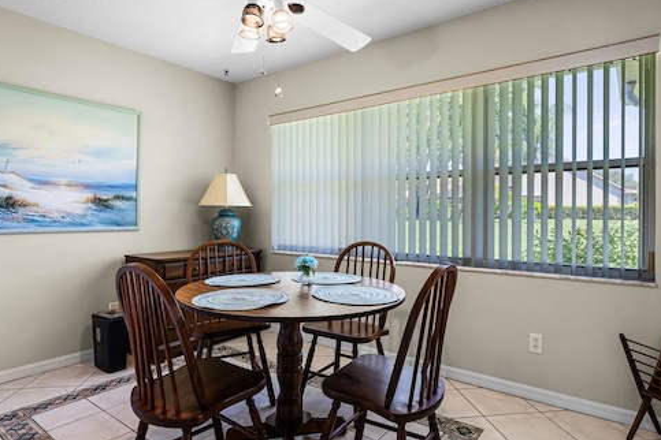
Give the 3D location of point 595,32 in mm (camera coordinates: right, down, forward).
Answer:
(1542, -1090, 2218)

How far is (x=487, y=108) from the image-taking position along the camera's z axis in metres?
2.64

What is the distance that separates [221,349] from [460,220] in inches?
89.5

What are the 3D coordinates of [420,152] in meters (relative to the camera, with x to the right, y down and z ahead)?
(0.69, -0.51, 2.95)

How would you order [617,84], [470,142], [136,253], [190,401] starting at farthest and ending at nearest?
[136,253] → [470,142] → [617,84] → [190,401]

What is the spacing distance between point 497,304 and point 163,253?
2.74 m

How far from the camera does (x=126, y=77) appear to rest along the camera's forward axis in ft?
11.1

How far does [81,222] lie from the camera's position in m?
3.11

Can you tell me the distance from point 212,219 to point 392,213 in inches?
76.9

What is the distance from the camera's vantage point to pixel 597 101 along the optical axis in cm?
224

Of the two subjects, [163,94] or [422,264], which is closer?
[422,264]

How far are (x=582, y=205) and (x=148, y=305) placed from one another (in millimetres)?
2378

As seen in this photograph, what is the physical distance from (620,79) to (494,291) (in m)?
1.45

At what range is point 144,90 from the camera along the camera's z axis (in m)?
3.49

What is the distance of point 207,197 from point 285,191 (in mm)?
736

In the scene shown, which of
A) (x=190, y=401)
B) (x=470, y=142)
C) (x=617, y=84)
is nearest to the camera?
(x=190, y=401)

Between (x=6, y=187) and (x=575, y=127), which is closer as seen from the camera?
(x=575, y=127)

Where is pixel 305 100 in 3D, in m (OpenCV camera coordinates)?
(-0.22, -1.11, 3.61)

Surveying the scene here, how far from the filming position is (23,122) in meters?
2.80

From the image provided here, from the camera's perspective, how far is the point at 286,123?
3797mm

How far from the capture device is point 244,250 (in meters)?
2.79

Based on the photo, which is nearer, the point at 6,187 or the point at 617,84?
the point at 617,84

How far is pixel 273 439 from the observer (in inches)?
76.8
